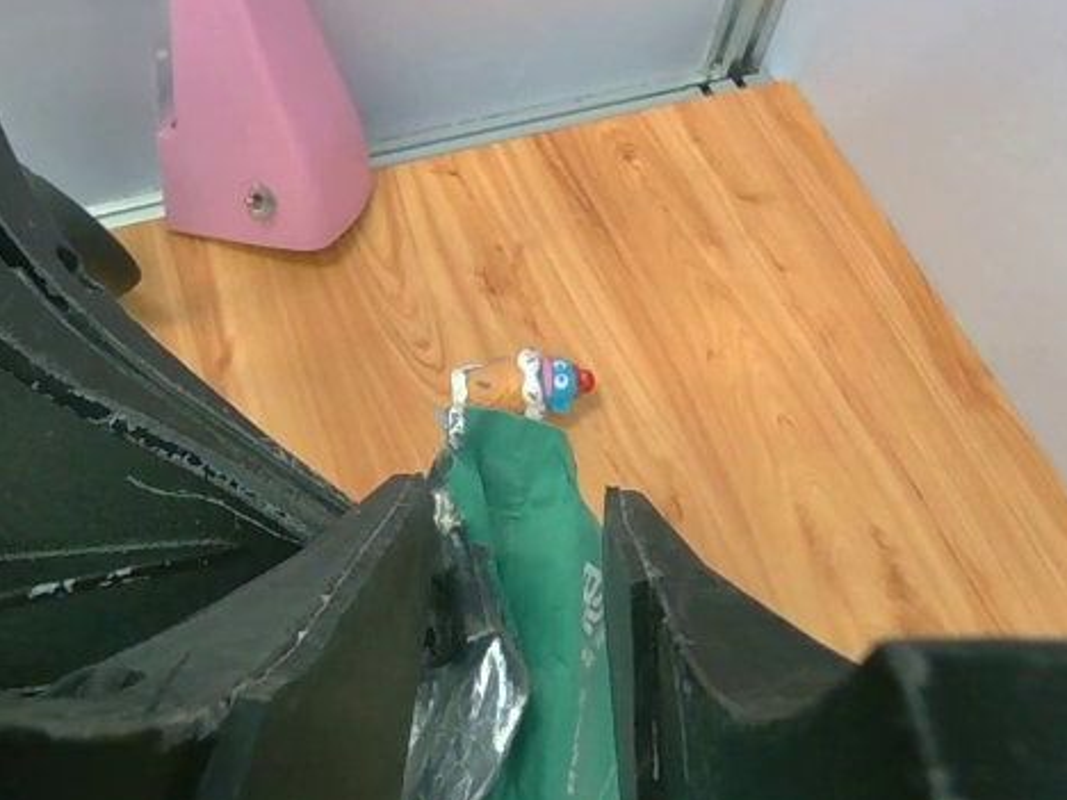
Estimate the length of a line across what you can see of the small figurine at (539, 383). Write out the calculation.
True size ≈ 7.9 cm
Endpoints: (455, 371), (592, 391)
Apparent size = √((592 − 455)² + (391 − 371)²) = 138 px
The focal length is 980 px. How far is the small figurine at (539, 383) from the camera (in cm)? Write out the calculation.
Depth = focal length × true size ÷ apparent size = 980 × 7.9 ÷ 138 = 56.1 cm
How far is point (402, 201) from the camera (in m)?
0.634
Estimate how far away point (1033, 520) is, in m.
0.573
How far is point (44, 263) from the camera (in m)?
0.142
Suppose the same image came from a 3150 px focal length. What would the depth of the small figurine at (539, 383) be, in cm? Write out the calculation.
Depth = focal length × true size ÷ apparent size = 3150 × 7.9 ÷ 138 = 180.3 cm
